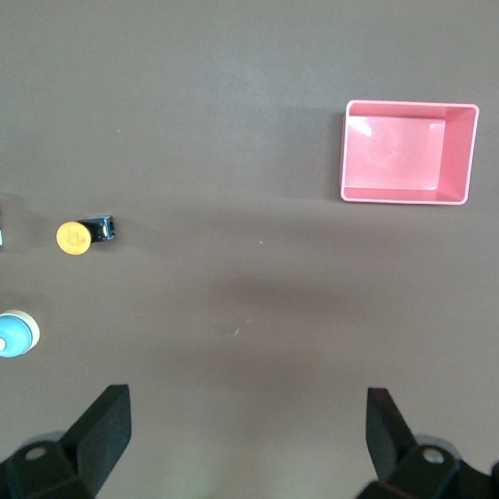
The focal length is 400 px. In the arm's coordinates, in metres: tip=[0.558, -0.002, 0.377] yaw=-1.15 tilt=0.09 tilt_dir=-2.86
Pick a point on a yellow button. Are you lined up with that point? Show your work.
Yellow button: pixel (74, 236)
Where the gripper would land: (271, 236)
Gap right in the picture ≈ -0.226 m
Gap up in the picture ≈ 0.014 m
Picture right, in the arm's axes = (cos(yaw), sin(yaw)) = (cos(-1.15), sin(-1.15)) = (0.408, -0.913)
Picture up, in the arm's axes = (-sin(yaw), cos(yaw)) = (0.913, 0.408)
Move = gap right · picture right + gap up · picture up = -0.226 · (0.408, -0.913) + 0.014 · (0.913, 0.408) = (-0.079, 0.212) m
Target = tip + move = (0.558, -0.002) + (-0.079, 0.212) = (0.479, 0.210) m
Distance to move = √((-0.079)² + 0.212²) = 0.226 m
Lined up (within 0.02 m)? 0.226 ≥ 0.02, so no
